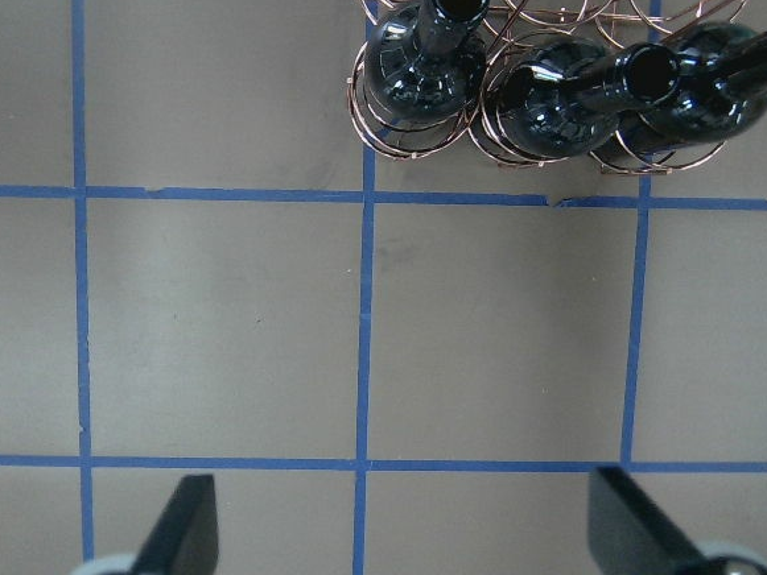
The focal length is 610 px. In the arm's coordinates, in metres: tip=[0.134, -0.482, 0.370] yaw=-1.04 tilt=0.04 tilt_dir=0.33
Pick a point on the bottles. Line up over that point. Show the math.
Bottles: at (428, 60)
Where the gripper would land: (364, 304)
Gap right in the image ≈ 0.032 m
Gap up in the image ≈ 0.155 m
Image right, in the arm's axes = (cos(yaw), sin(yaw)) = (cos(-1.04), sin(-1.04)) = (0.506, -0.862)
Image up, in the arm's axes = (-sin(yaw), cos(yaw)) = (0.862, 0.506)
Move = gap right × image right + gap up × image up = 0.032 × (0.506, -0.862) + 0.155 × (0.862, 0.506) = (0.150, 0.051) m
Goal = tip + move = (0.134, -0.482) + (0.150, 0.051) = (0.284, -0.431) m
Length of the move = √(0.150² + 0.051²) = 0.158 m
Already lined up (within 0.02 m)? 0.158 ≥ 0.02, so no
